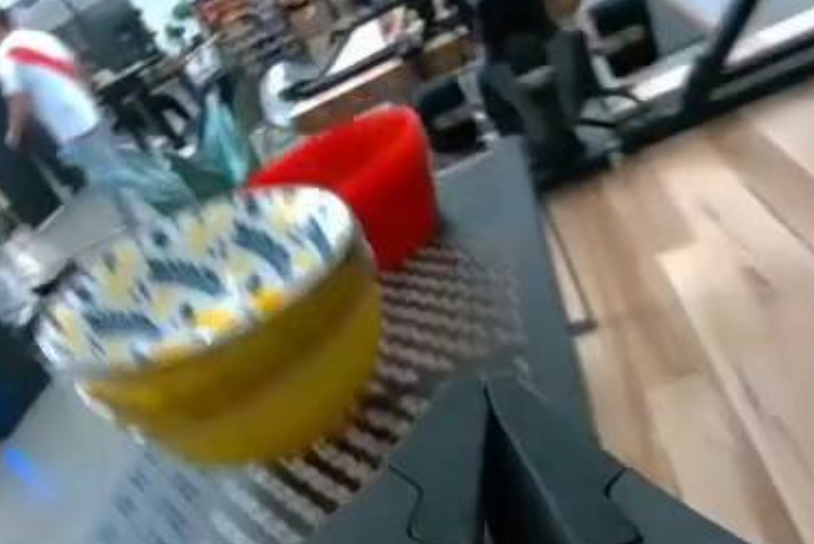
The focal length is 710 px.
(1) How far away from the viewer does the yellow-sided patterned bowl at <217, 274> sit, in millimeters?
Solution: About 336 millimeters.
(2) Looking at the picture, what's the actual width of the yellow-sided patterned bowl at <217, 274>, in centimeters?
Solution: About 10.9 centimeters across.
